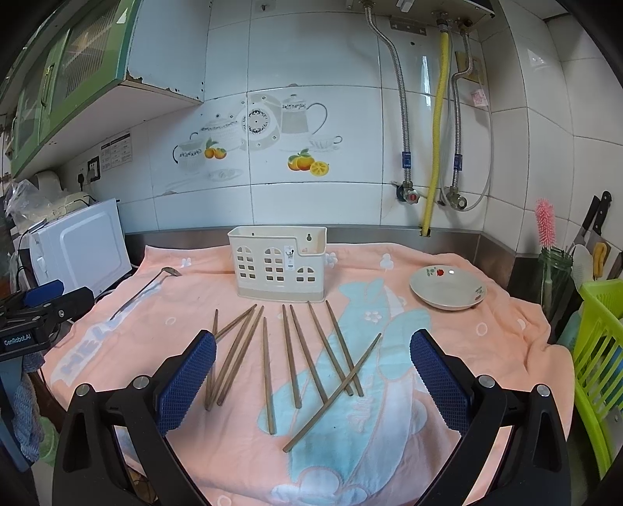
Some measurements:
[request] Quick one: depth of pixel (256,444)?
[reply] 21.6 cm
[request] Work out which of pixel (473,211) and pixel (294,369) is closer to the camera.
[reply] pixel (294,369)
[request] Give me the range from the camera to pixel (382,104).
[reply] 46.3 cm
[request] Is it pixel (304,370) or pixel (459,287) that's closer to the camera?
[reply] pixel (304,370)
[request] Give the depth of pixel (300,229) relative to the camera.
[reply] 49.1 cm
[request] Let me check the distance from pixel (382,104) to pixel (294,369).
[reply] 59.0 cm
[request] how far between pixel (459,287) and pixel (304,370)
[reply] 40.8 cm
